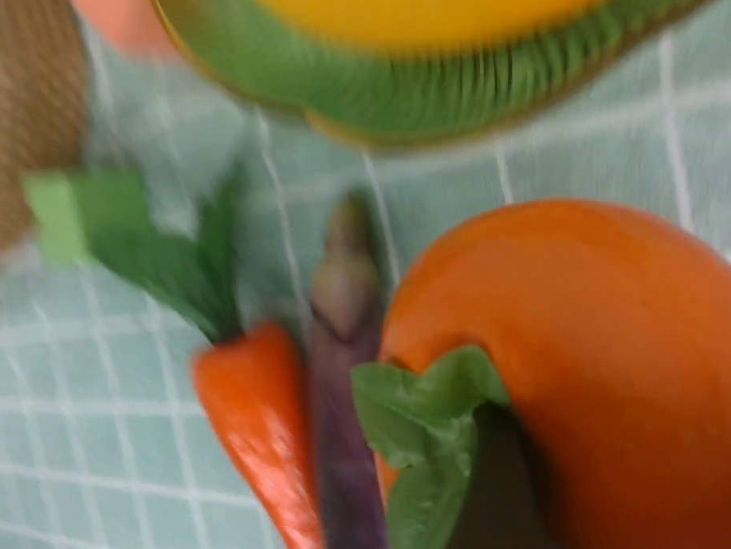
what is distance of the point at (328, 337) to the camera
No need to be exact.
24 cm
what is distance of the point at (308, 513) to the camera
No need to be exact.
26 cm
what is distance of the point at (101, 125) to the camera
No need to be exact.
32 cm
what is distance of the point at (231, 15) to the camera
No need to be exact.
22 cm
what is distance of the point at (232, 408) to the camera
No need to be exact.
26 cm
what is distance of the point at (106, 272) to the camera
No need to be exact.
35 cm
